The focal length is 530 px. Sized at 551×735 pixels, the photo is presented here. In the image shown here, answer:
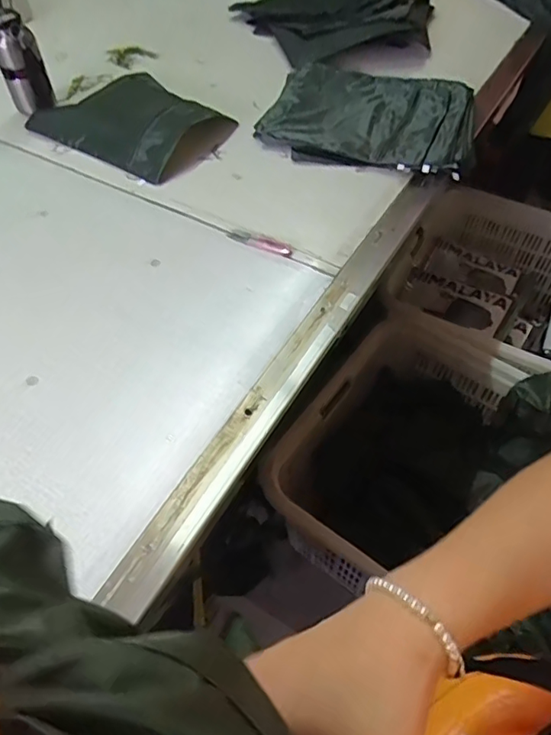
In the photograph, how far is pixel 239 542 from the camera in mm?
1304

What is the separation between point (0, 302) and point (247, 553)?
85.1cm

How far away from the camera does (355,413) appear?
1278mm

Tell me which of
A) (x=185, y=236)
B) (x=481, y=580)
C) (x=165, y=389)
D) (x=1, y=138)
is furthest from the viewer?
(x=1, y=138)

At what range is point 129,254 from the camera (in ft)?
2.557

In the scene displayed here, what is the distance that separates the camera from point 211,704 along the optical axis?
15.1cm

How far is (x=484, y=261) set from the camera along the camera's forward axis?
1.582m

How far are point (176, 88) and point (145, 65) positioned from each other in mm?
104

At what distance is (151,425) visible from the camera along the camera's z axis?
0.608 metres

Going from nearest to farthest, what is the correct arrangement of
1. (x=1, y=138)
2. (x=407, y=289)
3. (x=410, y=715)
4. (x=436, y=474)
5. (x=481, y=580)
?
(x=410, y=715), (x=481, y=580), (x=1, y=138), (x=436, y=474), (x=407, y=289)

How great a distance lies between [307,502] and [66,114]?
0.943 metres

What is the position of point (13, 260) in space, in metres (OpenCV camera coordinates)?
(-0.387, -0.158, 0.777)

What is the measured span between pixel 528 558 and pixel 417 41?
48.31 inches

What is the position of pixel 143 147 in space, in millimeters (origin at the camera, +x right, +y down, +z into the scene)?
(-223, -369, 885)

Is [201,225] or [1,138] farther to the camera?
[1,138]

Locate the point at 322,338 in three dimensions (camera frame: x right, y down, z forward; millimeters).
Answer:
(61, -37, 689)

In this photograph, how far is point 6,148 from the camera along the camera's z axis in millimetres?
937

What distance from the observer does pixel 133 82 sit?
1.029 m

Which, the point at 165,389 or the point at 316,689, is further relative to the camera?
the point at 165,389

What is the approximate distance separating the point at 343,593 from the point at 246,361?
82.5 centimetres

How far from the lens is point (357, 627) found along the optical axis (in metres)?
0.239

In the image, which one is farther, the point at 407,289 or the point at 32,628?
the point at 407,289

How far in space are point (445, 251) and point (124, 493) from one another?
1.305 m
